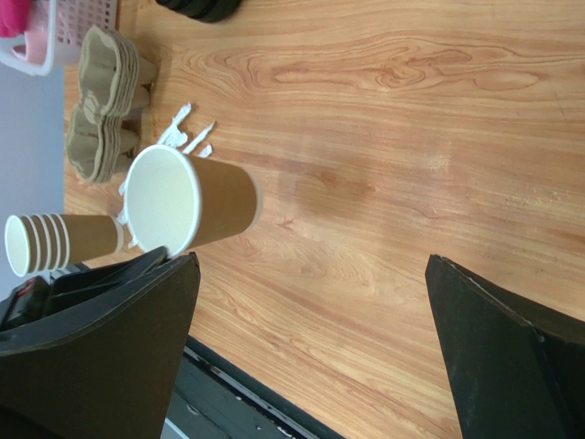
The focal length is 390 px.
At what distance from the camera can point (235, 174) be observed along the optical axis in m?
0.331

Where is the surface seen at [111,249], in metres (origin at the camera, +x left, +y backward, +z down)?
(0.295, -0.655, 0.048)

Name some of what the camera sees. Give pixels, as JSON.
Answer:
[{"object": "cup", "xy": [193, 196]}]

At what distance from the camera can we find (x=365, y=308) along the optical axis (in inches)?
14.84

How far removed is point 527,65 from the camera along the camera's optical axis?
0.270m

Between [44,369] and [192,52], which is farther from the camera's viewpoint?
[192,52]

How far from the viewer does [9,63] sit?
2.107 feet

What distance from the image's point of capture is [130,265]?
0.991 ft

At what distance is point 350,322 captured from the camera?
39.0 cm

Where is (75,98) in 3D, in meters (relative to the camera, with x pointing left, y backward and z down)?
(0.400, -0.741, -0.224)

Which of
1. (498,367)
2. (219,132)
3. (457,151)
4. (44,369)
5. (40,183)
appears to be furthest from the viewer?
(40,183)

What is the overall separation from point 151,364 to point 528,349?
0.306ft

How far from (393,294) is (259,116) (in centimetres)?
24.3

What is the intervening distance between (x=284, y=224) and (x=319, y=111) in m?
0.127

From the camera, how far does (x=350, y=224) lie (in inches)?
14.96

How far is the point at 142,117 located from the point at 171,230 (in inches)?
13.65

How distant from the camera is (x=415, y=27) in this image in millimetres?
320

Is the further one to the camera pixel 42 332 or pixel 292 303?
pixel 292 303
